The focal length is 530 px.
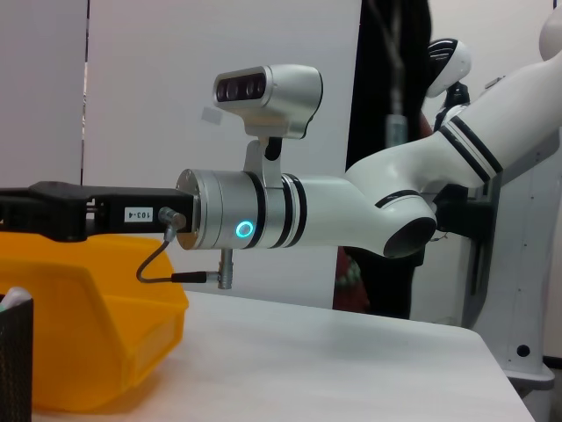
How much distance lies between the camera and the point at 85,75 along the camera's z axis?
816mm

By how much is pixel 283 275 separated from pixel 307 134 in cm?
21.4

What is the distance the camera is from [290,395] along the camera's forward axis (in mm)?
486

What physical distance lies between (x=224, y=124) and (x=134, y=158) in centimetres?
15.0

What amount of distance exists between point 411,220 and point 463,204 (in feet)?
4.84

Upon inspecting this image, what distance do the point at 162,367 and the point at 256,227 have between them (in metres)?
0.18

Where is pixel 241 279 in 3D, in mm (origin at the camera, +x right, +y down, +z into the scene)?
(-51, 100, 816)

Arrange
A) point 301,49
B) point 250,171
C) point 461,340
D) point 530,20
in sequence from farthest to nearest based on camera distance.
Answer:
point 530,20 > point 301,49 > point 461,340 > point 250,171

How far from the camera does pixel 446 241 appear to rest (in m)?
2.42

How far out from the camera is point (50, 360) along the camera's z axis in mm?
413

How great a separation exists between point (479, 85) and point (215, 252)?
1972 mm

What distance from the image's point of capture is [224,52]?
0.78 meters

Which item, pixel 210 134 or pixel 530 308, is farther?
pixel 530 308

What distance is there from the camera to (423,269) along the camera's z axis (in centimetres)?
246.8

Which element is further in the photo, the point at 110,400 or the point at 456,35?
the point at 456,35

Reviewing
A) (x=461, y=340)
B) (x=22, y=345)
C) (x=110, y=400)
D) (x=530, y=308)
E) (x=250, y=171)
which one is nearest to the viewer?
(x=22, y=345)

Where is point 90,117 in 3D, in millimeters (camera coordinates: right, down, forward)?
(-283, -147, 823)

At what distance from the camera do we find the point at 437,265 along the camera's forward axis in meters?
2.45

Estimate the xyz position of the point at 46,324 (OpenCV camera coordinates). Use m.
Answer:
(-0.173, 0.084, 0.408)

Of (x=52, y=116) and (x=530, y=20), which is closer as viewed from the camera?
(x=52, y=116)

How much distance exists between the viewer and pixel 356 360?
581mm

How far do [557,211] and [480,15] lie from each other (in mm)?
995

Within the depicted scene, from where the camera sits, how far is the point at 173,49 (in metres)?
0.79
